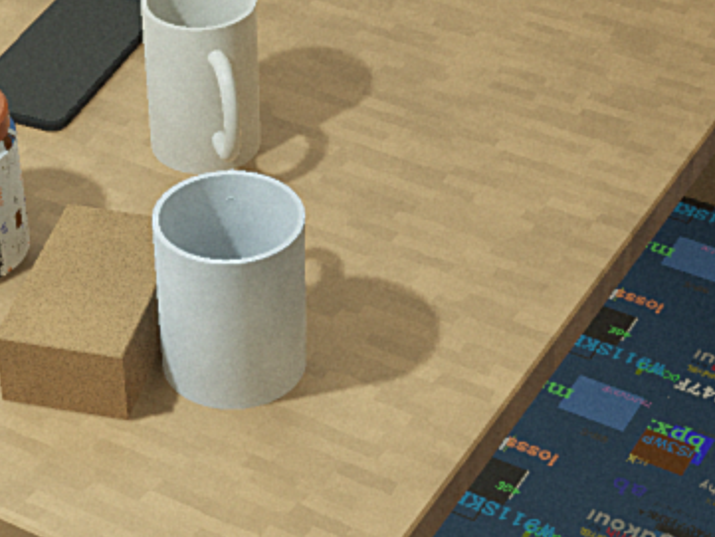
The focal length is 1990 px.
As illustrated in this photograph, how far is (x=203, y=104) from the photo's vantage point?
3.945 feet

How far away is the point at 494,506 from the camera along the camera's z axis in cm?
222.2

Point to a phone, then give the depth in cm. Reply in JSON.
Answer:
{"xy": [66, 56], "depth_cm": 132.3}

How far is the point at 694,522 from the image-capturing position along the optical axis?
86.89 inches

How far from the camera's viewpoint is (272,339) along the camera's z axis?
1048 mm

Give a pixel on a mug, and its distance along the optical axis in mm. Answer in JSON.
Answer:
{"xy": [203, 70], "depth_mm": 1187}
